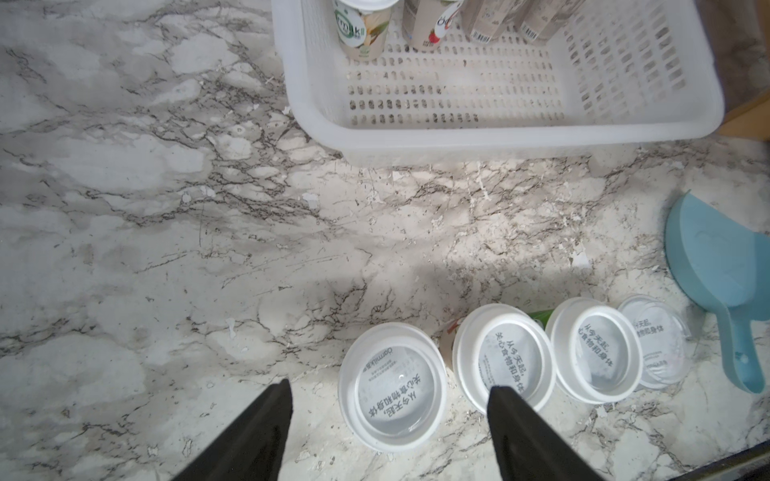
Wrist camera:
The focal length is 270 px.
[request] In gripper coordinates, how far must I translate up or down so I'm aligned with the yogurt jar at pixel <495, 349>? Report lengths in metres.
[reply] down: 0.053
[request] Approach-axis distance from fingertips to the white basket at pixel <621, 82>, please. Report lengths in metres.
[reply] 0.235
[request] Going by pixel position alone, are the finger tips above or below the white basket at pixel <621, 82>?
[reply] below
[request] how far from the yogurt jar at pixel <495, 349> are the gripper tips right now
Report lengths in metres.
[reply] 0.114
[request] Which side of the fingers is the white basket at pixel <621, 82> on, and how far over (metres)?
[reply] right: 0.224
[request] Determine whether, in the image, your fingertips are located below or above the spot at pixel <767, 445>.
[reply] above
